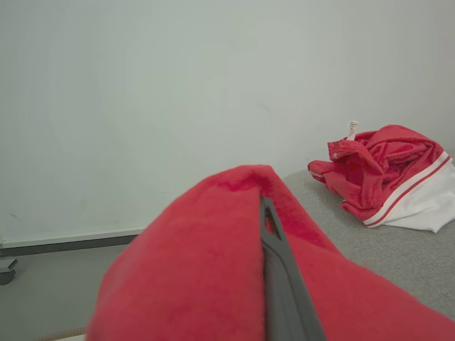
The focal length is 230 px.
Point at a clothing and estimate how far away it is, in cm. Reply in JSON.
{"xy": [396, 179], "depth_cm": 29.7}
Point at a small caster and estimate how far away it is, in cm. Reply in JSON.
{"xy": [2, 278], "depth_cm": 71.3}
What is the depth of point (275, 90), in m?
0.62
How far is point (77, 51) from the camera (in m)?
0.55
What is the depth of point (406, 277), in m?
0.23
